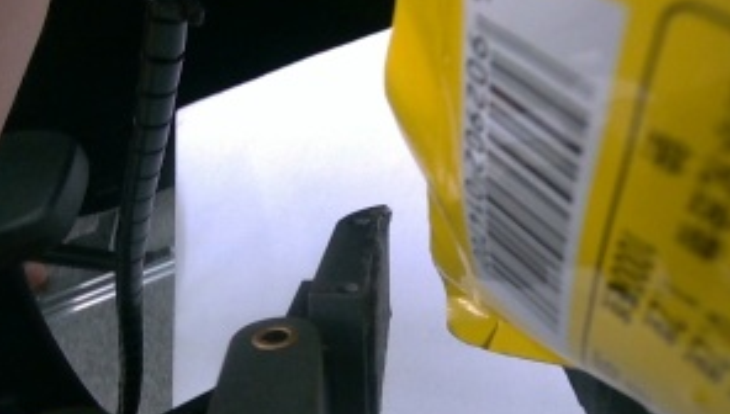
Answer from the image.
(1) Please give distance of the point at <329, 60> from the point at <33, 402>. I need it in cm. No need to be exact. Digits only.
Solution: 28
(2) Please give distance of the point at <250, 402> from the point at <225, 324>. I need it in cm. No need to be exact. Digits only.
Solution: 20
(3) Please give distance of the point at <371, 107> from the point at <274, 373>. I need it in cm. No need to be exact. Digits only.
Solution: 27
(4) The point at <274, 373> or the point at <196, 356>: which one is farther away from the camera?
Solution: point at <196, 356>
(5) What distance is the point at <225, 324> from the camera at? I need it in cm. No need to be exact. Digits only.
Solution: 25
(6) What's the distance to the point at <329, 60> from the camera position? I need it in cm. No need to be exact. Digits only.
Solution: 38
